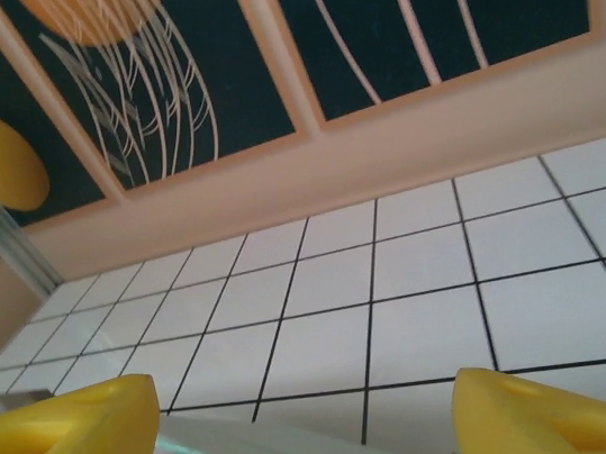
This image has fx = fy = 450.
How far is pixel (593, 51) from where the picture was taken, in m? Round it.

0.49 meters

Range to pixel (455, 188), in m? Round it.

0.55 meters

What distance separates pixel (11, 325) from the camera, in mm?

773 millimeters

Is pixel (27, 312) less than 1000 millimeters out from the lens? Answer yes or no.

yes

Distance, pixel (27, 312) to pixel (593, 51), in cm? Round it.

95 centimeters

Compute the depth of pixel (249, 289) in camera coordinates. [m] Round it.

0.54 meters

